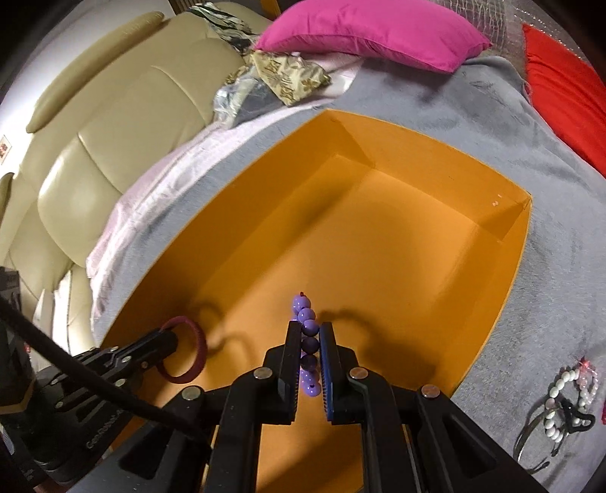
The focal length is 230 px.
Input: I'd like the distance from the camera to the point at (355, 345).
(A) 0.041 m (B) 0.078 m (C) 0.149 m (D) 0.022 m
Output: (C)
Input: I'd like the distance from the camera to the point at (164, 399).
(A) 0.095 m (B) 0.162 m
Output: (B)
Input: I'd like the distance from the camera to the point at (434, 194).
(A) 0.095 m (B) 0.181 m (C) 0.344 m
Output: (B)
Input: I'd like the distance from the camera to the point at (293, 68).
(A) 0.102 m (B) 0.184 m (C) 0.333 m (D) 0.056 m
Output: (C)
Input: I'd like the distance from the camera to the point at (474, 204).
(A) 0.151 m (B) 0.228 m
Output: (A)
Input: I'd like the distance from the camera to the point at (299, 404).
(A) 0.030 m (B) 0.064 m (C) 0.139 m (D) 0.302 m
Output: (C)
